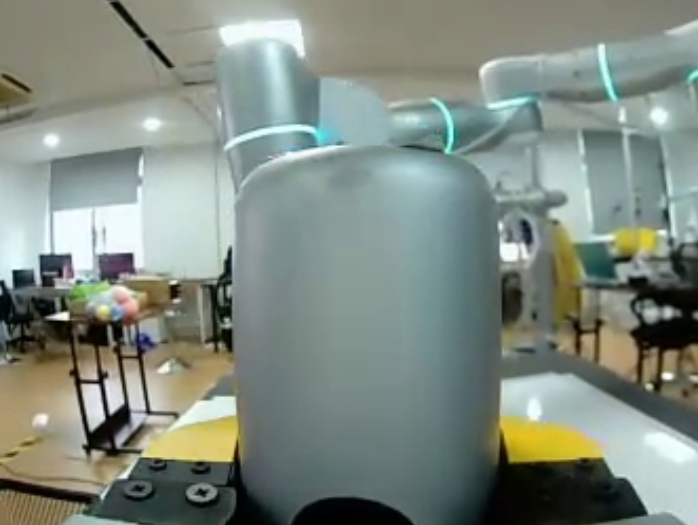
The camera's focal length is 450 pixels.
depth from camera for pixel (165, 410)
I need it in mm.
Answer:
~2697 millimeters
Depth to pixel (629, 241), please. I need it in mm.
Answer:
~4012 millimeters
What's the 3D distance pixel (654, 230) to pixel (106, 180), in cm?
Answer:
~641.9 centimeters
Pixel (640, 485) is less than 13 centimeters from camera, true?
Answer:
No
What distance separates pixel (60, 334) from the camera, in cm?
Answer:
~433.6 centimeters
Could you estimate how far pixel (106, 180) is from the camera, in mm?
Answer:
~4831 millimeters
